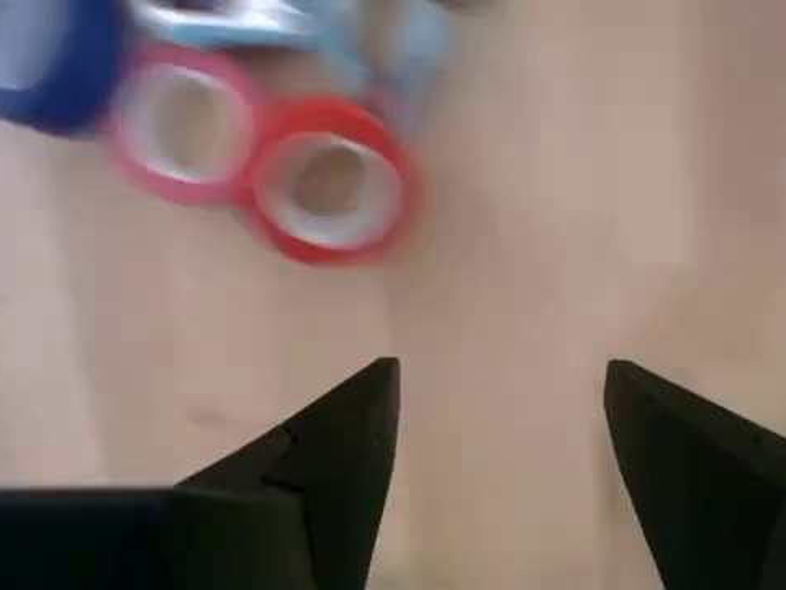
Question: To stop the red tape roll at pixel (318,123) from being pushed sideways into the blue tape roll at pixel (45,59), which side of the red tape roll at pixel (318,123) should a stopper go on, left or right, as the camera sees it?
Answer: left

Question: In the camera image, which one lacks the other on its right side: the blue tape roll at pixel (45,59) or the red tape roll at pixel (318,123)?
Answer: the red tape roll

